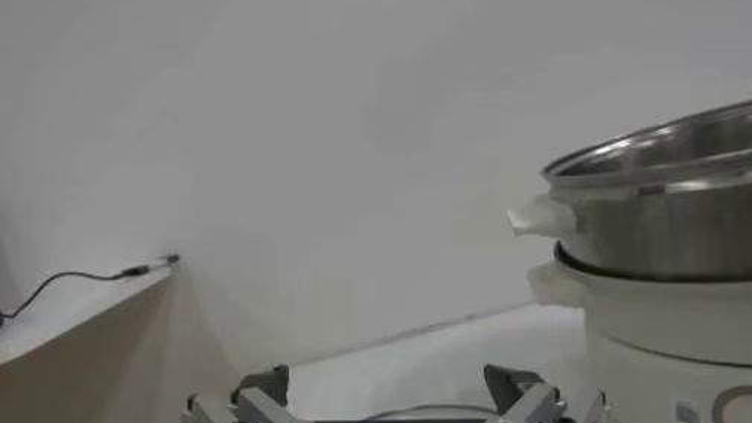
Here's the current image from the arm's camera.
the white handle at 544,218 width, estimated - 5.0 centimetres
